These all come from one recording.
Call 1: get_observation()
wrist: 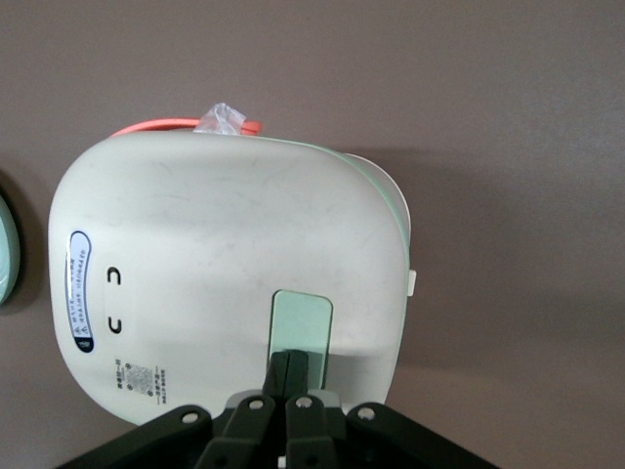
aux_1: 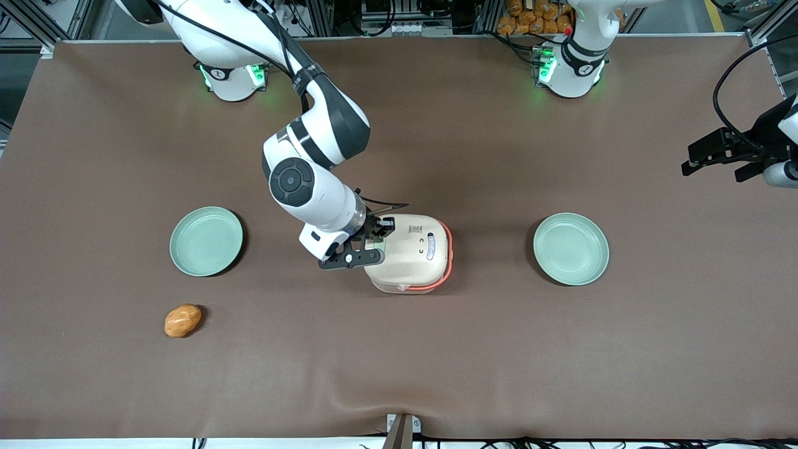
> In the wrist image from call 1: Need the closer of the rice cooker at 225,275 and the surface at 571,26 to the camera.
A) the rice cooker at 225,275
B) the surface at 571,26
A
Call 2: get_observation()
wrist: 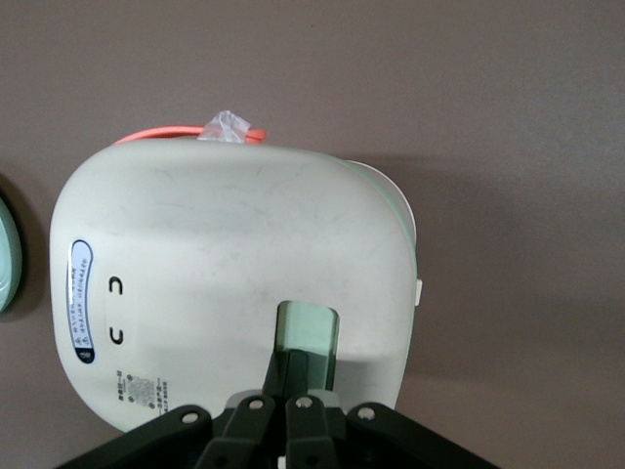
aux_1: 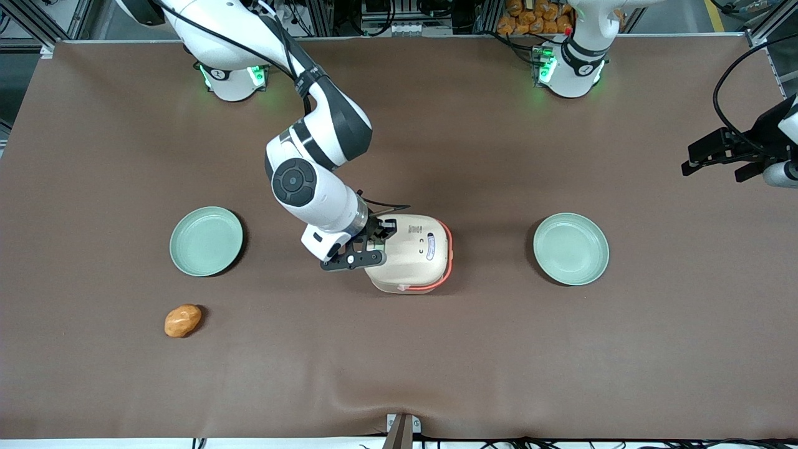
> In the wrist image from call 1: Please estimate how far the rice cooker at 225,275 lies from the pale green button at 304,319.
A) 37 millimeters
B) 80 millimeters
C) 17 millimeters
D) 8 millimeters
A
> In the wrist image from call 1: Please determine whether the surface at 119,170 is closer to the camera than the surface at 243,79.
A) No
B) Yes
B
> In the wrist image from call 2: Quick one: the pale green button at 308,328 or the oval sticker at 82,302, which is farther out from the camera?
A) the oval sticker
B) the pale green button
A
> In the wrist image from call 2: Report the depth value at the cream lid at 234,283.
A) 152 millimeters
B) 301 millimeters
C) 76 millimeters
A
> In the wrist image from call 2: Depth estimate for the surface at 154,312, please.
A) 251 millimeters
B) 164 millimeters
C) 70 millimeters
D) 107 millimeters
B
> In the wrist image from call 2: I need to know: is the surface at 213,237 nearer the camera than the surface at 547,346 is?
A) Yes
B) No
A
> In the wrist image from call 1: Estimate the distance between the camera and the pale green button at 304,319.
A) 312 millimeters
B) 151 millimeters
B
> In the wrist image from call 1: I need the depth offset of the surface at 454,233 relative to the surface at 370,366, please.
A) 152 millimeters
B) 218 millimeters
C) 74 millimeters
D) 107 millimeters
A
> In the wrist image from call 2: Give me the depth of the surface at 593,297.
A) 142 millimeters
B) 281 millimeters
B
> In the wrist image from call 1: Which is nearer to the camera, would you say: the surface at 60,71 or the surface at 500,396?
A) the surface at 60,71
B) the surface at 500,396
B
